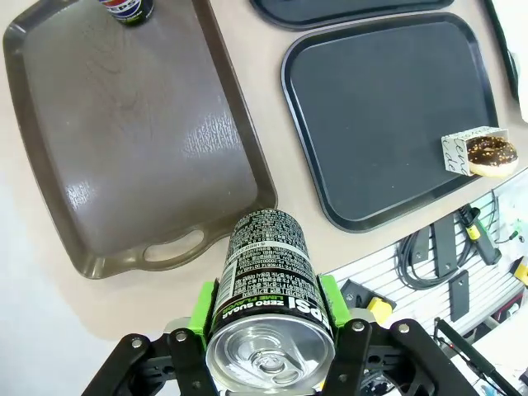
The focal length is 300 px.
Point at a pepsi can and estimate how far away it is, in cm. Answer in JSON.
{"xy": [266, 273], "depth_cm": 11.7}
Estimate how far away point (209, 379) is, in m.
0.076
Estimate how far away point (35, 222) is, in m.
0.334
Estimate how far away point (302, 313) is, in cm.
9.7
